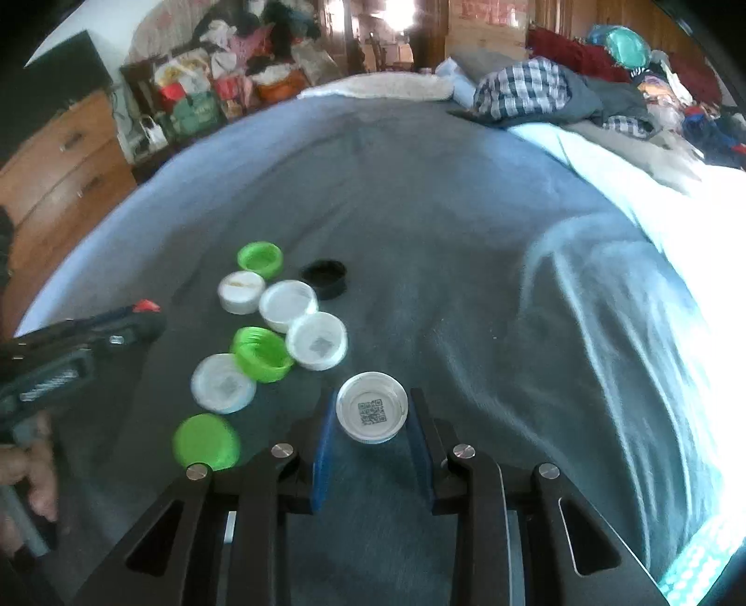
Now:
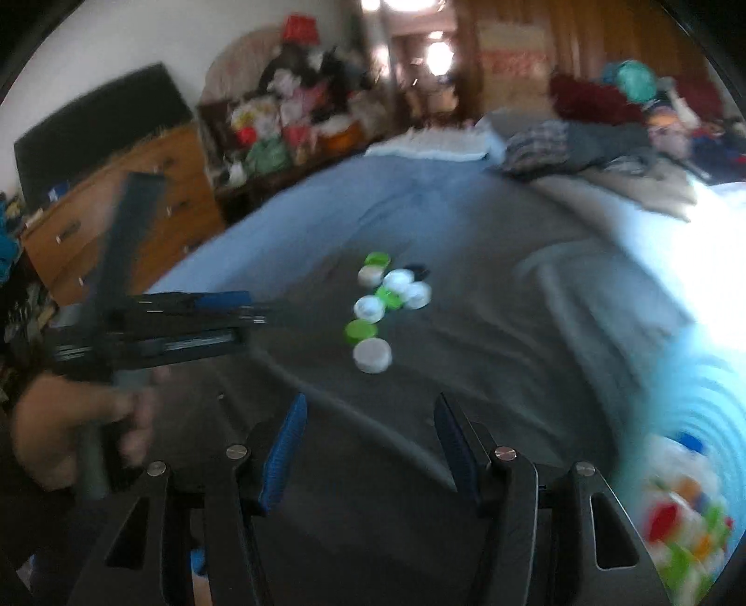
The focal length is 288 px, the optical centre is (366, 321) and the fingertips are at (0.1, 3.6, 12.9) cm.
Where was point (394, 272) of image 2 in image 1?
[281, 288]
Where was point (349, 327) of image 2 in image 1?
[182, 434]
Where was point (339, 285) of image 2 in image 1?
[190, 317]
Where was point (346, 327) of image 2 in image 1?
[177, 432]
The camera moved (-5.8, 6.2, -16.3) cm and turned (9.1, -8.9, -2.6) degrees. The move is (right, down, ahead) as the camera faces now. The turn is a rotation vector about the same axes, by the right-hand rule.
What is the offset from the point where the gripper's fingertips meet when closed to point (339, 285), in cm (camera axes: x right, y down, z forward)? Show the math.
In image 1: (190, 317)
Lens distortion: too large to triangulate
Depth ≈ 34.5 cm
Right of the camera = (x − centre x) × depth / focal length = (339 − 366) × 34.5 / 288 = -3.2 cm
Down from the camera = (y − centre y) × depth / focal length = (285 − 321) × 34.5 / 288 = -4.3 cm
Offset = (right, down, depth) − fingertips = (-3.2, -4.3, 34.5) − (0.1, 3.6, 12.9) = (-3.3, -7.9, 21.6) cm
Between the fingers? no
